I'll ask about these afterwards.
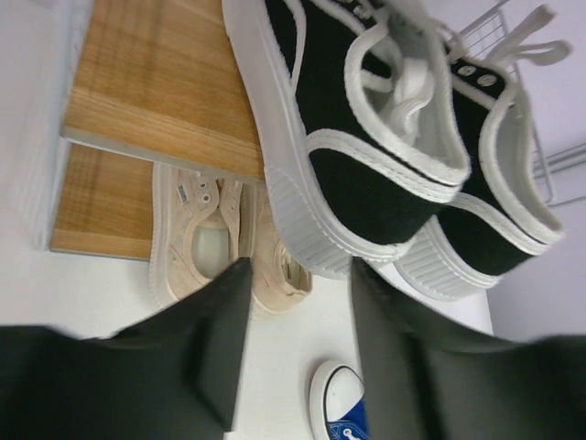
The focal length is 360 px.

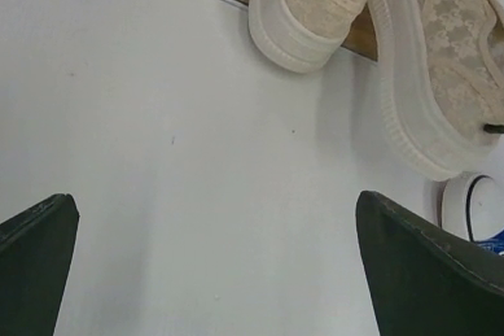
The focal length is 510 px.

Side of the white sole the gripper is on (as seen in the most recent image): left
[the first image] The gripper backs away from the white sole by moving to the left.
